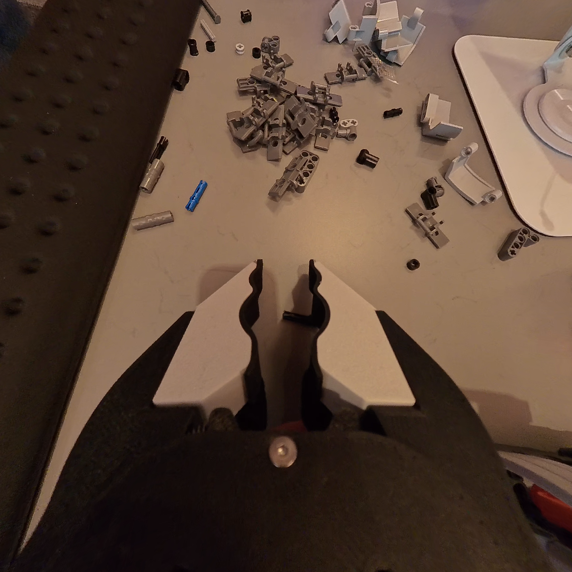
Q1. how far away is the grey table at (340,247) from the camera in this shot
Options: 7.8 centimetres | 16.9 centimetres | 36.6 centimetres
A1. 16.9 centimetres

Q2. What is the distance between the surface at (68,201) and the white tray at (495,93), measured point to point?
Options: 35.8 centimetres | 65.0 centimetres | 118.1 centimetres
A2. 35.8 centimetres

Q3. Is the black studded mat at (62,155) nearer to the point the photo was taken from than the white tray at (495,93)?
Options: Yes | No
A3. Yes

